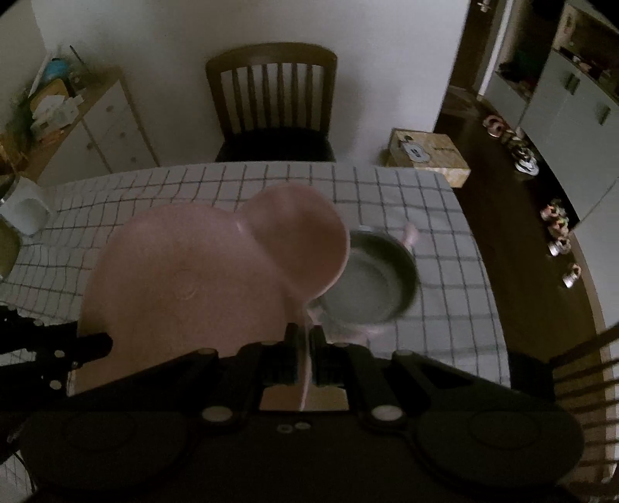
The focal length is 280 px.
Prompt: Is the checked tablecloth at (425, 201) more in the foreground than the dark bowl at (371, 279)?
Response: no

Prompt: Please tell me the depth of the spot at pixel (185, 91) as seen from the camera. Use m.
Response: 0.95

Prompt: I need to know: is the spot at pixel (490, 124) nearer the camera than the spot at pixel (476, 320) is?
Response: no

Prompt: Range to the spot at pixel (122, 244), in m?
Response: 0.16

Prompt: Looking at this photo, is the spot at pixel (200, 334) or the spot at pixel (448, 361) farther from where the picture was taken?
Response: spot at pixel (448, 361)

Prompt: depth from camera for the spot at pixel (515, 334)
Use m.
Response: 1.09

